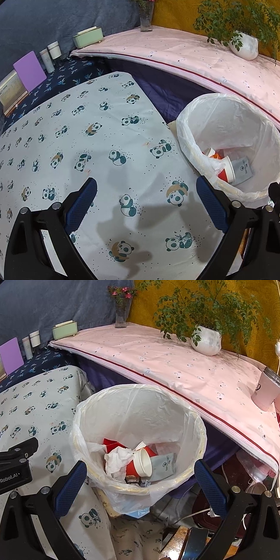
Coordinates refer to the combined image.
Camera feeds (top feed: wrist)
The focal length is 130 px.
- lens-to-point at (x=92, y=128) distance: 263 millimetres
- estimated depth of the point at (x=146, y=115): 266 millimetres
- closest between the panda cloth located at (x=80, y=133) and the point at (x=177, y=239): the point at (x=177, y=239)
- d(the point at (x=177, y=239), the panda cloth located at (x=80, y=133)): 257 millimetres
- the point at (x=174, y=36) depth from viewpoint: 603 millimetres
